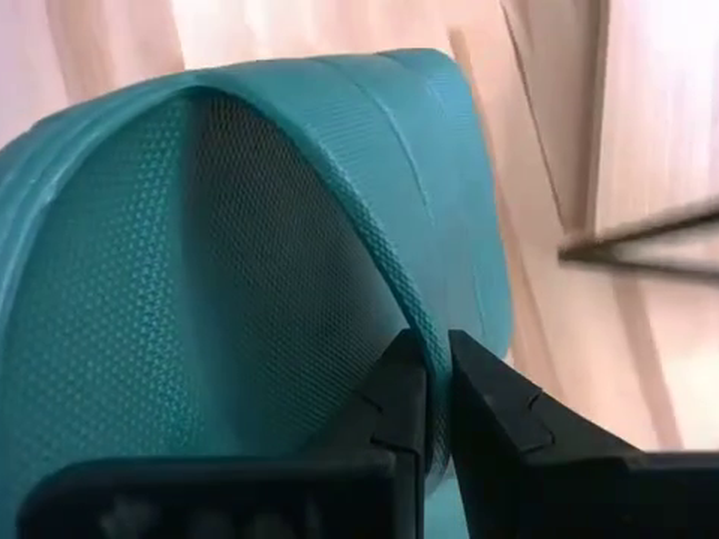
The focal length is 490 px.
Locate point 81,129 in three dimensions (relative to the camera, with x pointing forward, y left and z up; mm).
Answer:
(85, 46, 23)

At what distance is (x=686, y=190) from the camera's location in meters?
0.28

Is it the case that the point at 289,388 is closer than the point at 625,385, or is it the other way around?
the point at 289,388

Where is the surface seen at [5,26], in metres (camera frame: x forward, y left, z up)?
(0.330, 0.228, 0.157)

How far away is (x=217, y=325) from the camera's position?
115mm

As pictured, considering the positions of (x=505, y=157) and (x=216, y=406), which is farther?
(x=505, y=157)

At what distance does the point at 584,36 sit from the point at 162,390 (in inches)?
14.33

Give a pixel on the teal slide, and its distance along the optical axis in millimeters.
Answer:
(190, 256), 108 millimeters

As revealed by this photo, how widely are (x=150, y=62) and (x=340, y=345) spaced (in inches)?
11.37

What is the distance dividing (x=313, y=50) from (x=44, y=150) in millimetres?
281

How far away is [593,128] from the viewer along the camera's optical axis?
13.06 inches

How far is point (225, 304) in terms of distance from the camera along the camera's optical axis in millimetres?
116

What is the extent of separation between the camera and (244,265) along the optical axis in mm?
116

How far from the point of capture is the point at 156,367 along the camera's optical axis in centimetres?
10.4

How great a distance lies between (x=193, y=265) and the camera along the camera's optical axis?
10.9 cm

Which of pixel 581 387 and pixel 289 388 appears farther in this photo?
pixel 581 387

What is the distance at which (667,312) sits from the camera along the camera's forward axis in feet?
1.05
